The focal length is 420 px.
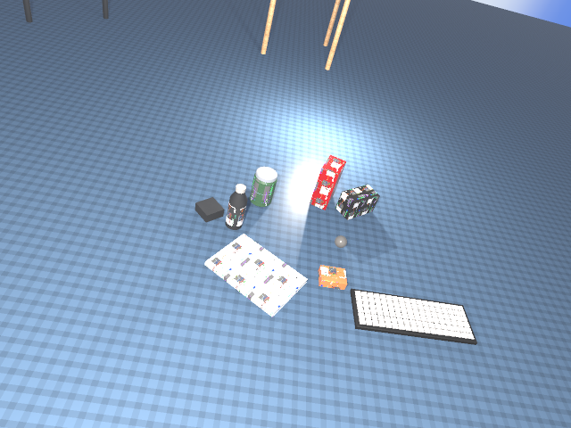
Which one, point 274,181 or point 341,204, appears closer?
point 274,181

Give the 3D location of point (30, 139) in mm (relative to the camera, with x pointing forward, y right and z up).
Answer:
(1428, -856, 250)

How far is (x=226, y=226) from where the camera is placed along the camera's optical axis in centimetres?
133.3

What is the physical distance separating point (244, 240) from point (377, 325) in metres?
0.46

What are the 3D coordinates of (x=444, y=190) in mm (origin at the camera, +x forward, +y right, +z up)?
(1777, 666, 99)

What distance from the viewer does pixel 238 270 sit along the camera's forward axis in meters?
1.19

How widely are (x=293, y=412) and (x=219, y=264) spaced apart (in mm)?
440

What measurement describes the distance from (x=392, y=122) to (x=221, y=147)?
94.9 centimetres

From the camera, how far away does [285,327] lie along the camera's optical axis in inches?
43.53

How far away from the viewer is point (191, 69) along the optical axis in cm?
207.9

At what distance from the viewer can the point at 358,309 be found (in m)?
1.18

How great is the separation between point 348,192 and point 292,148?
0.39 m

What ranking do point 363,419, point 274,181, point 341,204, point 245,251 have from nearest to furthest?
1. point 363,419
2. point 245,251
3. point 274,181
4. point 341,204

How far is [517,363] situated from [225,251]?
2.886ft

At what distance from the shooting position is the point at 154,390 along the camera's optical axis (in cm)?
91.6

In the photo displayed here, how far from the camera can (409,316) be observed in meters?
1.20

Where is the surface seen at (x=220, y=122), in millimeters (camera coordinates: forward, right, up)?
(1776, -270, 382)

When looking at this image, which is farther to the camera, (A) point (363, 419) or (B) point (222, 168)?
(B) point (222, 168)

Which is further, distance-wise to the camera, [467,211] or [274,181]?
[467,211]

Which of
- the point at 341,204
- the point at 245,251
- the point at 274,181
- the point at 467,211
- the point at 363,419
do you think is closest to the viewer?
the point at 363,419

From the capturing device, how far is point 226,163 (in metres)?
1.57

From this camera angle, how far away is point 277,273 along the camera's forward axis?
1219 mm

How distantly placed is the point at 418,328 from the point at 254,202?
2.101 feet
